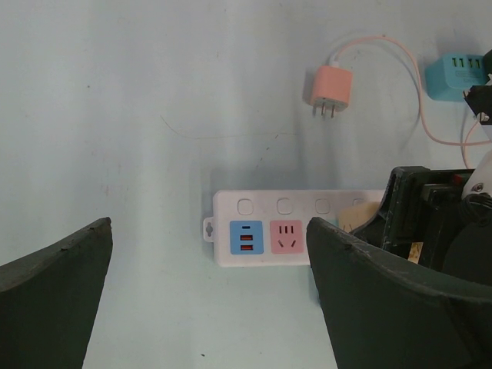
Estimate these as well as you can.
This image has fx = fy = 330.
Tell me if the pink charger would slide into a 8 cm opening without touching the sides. Yep.
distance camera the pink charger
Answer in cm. 38.6 cm or so.
